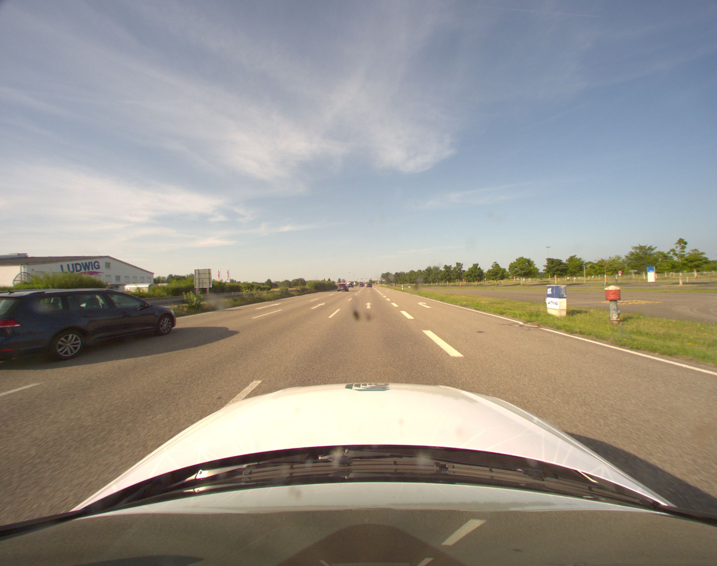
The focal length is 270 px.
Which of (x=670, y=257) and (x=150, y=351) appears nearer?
(x=150, y=351)

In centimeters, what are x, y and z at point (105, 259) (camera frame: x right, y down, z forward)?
(-5012, -415, 5211)

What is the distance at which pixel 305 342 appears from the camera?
7.01 meters

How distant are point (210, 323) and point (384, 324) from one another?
7.03 meters

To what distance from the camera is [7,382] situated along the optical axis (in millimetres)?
4316

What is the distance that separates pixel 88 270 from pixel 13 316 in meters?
60.0

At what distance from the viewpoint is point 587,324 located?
925 centimetres

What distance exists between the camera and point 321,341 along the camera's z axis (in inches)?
282

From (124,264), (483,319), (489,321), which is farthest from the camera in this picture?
(124,264)

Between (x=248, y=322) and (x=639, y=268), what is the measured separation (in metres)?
85.1

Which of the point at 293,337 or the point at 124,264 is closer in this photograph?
the point at 293,337

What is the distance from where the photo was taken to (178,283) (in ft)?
140

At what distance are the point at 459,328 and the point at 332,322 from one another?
184 inches

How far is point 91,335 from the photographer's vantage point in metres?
6.06

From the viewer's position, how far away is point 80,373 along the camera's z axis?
4.74 metres

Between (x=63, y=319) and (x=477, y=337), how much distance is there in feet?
31.6

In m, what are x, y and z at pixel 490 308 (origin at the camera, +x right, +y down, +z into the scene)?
(6.51, 1.39, 13.76)

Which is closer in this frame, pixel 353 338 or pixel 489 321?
pixel 353 338

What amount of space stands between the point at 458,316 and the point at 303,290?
33188 millimetres

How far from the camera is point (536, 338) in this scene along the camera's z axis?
23.5 feet

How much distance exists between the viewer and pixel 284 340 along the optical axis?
24.0 feet

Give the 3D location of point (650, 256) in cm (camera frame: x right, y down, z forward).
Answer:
(6458, -547, 6040)

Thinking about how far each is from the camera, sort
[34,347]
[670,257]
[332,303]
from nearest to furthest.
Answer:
[34,347], [332,303], [670,257]
